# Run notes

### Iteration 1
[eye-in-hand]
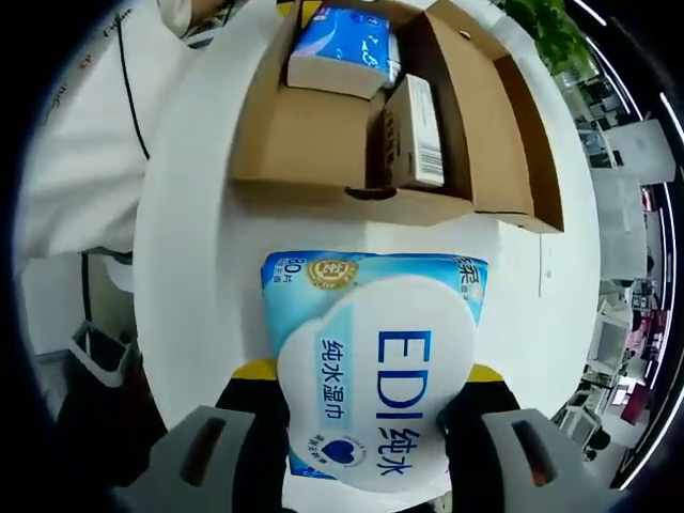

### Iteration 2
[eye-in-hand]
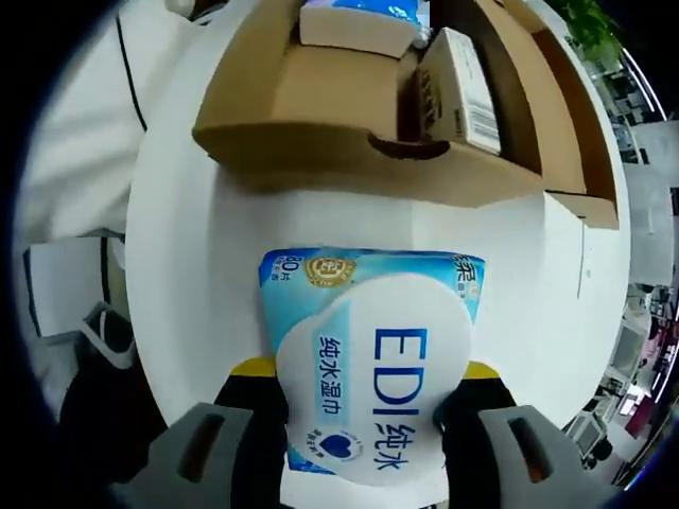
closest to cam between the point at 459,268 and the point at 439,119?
The point at 459,268 is closer.
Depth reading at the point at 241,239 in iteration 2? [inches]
About 5.7in from the camera.
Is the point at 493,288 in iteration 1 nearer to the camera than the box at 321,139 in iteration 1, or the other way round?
That's the box at 321,139 in iteration 1.
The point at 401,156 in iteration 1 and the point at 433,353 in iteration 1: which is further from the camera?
The point at 401,156 in iteration 1.
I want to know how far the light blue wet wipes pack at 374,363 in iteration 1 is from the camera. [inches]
The depth is 2.8in.
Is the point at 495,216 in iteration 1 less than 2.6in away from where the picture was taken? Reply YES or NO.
NO
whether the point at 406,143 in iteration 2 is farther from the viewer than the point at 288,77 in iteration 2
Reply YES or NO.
NO
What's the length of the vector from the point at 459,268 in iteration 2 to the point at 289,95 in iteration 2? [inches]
Estimated: 6.7in.
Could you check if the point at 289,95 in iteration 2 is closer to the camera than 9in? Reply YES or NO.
YES
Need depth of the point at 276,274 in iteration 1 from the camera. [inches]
3.3in from the camera.
